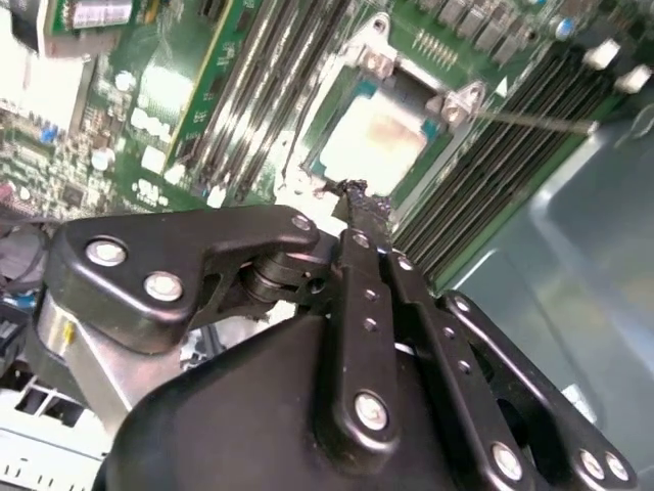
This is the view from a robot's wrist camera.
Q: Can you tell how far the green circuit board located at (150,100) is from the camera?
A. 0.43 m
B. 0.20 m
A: B. 0.20 m
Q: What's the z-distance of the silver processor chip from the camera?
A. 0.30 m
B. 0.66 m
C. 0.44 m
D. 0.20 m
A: D. 0.20 m
